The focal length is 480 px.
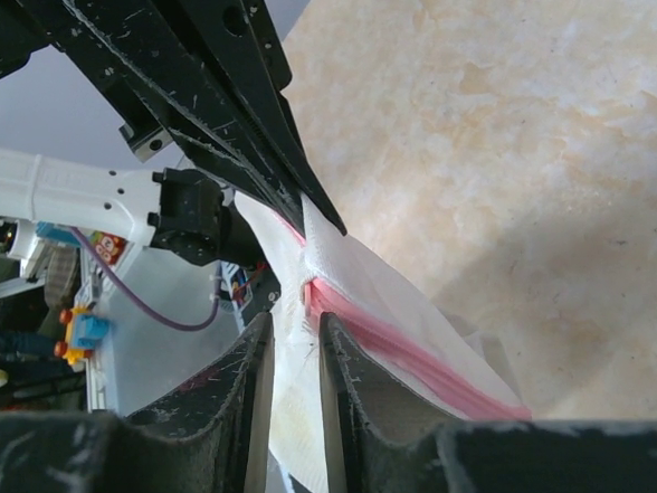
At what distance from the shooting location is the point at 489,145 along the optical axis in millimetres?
399

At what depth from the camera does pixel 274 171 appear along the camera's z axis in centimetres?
16.8

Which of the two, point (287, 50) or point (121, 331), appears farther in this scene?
point (121, 331)

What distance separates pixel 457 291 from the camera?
0.388m

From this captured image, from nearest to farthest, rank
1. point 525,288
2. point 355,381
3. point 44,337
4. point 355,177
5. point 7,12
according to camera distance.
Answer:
point 355,381
point 7,12
point 525,288
point 355,177
point 44,337

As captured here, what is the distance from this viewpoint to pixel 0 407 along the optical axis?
268.4cm

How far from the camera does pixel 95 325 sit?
35.00 inches

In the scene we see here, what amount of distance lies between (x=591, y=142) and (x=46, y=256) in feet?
4.637

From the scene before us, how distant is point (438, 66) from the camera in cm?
45.9

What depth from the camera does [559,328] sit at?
326 mm

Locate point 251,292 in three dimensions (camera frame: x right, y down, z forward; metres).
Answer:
(-0.093, 0.055, 0.578)

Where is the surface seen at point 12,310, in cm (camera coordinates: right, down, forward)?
(-194.2, 39.1, 286.8)

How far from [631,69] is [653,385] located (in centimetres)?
20.6

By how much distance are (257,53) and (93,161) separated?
70.9 centimetres

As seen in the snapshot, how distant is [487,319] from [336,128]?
0.937 feet

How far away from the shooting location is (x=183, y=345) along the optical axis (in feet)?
2.208

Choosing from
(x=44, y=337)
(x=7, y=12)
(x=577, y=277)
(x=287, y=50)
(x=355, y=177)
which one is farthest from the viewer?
(x=44, y=337)

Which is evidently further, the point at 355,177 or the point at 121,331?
the point at 121,331

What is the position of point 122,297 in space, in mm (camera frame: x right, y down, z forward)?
(-383, 95, 879)

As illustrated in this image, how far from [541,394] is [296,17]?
1.967 ft

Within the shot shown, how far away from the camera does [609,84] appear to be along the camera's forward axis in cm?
34.1

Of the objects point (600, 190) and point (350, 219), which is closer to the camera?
point (600, 190)

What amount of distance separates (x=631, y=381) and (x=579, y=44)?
24.2cm
